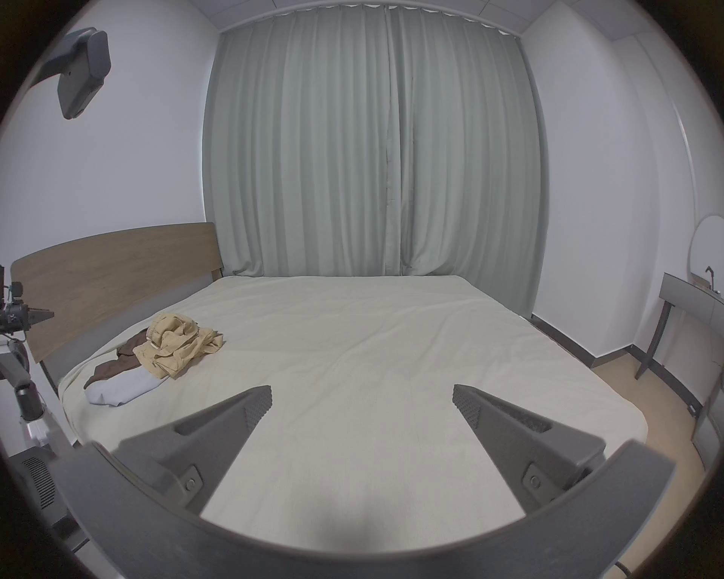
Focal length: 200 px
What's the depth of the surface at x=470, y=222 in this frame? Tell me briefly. Roughly 1.29 metres from the viewpoint.
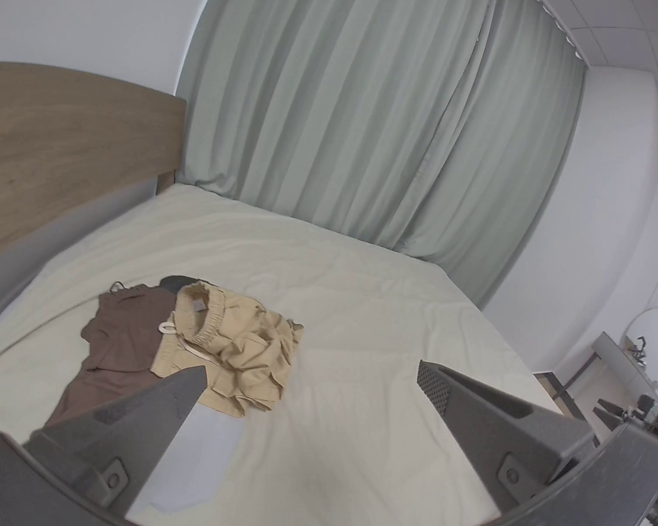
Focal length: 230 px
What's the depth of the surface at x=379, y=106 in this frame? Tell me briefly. Roughly 1.13 metres from the viewpoint.
